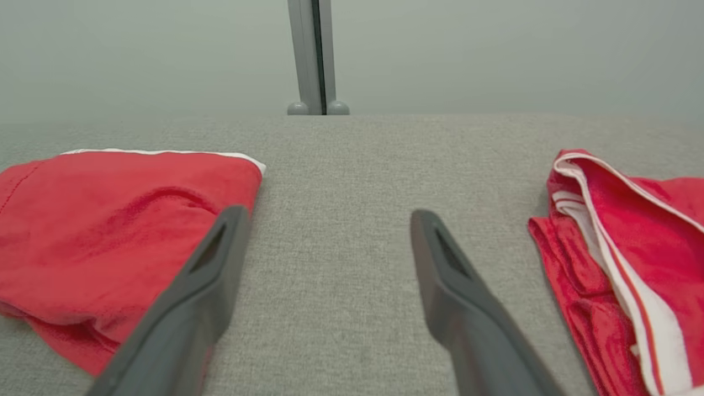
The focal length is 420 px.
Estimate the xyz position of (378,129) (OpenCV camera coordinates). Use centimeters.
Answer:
(2.6, -6.7, 39.8)

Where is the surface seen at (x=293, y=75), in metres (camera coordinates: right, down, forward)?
(-0.099, -0.207, 0.686)

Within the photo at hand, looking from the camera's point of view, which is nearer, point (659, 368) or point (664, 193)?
point (659, 368)

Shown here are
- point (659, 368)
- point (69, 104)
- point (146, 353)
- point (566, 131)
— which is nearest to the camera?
point (146, 353)

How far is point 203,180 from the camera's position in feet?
0.832

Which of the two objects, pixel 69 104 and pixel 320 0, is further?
pixel 69 104

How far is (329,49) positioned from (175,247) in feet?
1.700

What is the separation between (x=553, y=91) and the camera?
665 mm

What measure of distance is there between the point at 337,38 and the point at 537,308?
540 millimetres

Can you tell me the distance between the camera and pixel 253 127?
408mm

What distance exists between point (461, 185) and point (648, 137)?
20.4 cm

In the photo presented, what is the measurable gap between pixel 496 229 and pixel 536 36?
0.470 metres

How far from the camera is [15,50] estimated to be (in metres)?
0.700

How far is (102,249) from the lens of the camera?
0.214 metres

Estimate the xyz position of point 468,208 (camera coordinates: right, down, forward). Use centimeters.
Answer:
(7.9, 0.7, 28.6)

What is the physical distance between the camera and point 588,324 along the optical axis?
0.207 m

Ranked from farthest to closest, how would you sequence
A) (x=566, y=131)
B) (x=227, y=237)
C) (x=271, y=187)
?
(x=566, y=131) → (x=271, y=187) → (x=227, y=237)

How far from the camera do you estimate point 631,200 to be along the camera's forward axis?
25.1 cm

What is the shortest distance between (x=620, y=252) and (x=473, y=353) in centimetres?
20.0

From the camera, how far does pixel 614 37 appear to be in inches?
23.87

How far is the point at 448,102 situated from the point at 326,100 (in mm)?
206

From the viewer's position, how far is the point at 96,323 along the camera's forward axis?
0.595ft
